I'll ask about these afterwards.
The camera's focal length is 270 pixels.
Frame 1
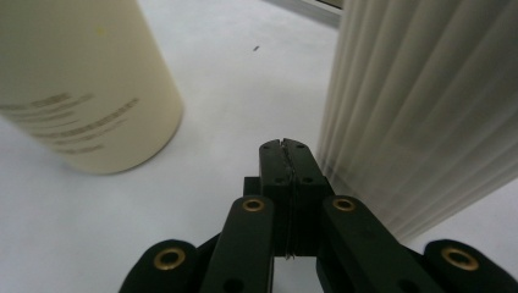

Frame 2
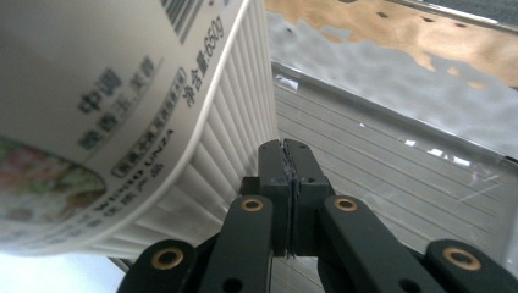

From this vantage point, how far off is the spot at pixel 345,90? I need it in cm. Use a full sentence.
The distance between the camera and the spot at pixel 345,90 comes out to 18.9 centimeters.
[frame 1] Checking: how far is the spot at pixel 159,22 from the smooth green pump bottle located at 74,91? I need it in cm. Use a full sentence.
Taking depth into account, the spot at pixel 159,22 and the smooth green pump bottle located at 74,91 are 15.6 centimeters apart.
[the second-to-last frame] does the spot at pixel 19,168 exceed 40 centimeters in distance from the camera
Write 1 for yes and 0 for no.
0
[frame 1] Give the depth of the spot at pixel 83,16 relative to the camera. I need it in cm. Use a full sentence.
The image puts the spot at pixel 83,16 at a depth of 9.2 centimeters.
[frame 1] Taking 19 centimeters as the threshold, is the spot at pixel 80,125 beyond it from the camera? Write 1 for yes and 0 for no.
0
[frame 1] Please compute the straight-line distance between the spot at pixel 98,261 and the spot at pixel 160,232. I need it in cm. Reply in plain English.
Straight-line distance, the spot at pixel 98,261 to the spot at pixel 160,232: 3.1 centimeters.
